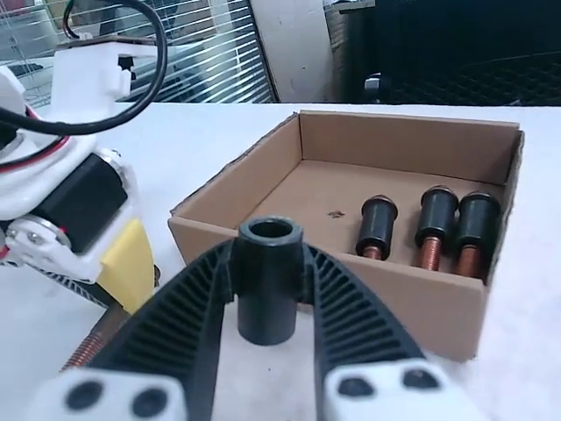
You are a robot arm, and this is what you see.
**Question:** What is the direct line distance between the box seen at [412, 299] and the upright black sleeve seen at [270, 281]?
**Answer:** 7.0 centimeters

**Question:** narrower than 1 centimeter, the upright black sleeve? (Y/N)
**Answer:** N

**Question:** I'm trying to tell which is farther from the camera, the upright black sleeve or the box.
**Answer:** The box

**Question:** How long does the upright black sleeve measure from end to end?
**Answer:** 3.9 centimeters

